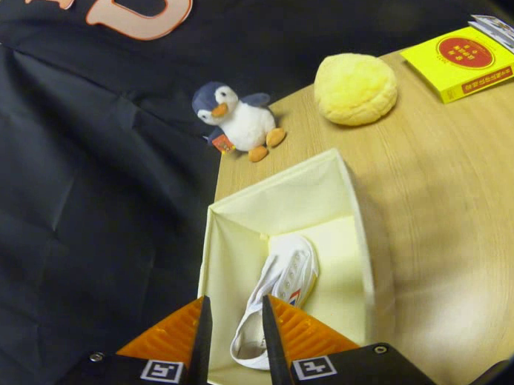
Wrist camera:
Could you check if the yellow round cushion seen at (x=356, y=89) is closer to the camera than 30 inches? yes
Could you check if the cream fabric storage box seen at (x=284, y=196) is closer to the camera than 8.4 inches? no
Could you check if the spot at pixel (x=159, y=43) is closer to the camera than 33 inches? yes
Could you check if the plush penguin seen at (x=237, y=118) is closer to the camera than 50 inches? yes
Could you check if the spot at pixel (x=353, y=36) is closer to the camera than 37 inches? yes
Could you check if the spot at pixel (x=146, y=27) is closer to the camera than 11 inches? no
